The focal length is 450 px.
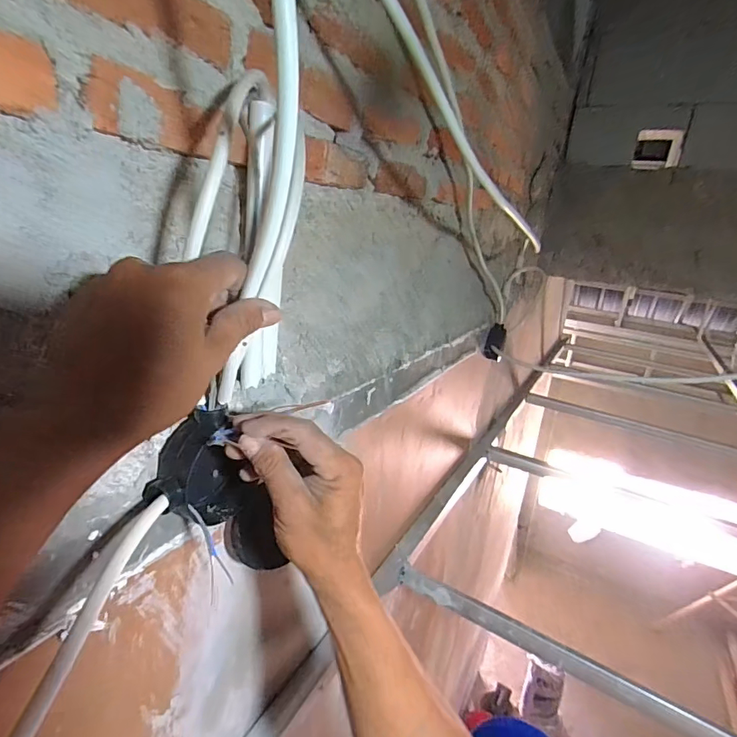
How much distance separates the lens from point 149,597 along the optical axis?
357 millimetres

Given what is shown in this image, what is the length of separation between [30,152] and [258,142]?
159mm

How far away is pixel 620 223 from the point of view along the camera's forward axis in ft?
4.645

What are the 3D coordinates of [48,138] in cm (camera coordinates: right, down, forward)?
(-18.4, -13.3, 25.9)

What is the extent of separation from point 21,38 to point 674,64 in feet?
5.105

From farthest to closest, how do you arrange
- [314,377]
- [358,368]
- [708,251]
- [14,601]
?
[708,251], [358,368], [314,377], [14,601]

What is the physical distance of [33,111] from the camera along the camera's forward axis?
0.247m

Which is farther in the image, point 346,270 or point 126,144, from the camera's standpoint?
point 346,270

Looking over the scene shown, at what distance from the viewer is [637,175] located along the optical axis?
4.493 ft

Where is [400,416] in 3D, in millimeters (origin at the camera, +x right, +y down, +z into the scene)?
(53, 78, 737)

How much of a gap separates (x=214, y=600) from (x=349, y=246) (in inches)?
16.22

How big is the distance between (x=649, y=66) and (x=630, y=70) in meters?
0.046

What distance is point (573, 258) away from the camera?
150.2cm

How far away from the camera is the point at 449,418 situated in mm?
1001

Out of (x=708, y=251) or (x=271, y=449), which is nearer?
(x=271, y=449)

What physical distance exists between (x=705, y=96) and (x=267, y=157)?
1406 millimetres

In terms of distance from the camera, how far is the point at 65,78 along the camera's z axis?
25.5 cm

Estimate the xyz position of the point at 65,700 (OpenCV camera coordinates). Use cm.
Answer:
(-21.1, 23.1, 31.3)

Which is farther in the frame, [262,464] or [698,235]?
[698,235]

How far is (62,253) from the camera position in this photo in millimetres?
278

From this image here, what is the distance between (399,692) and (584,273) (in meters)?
1.486

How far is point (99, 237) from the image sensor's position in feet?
0.966

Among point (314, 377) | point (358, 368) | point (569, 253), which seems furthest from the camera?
point (569, 253)
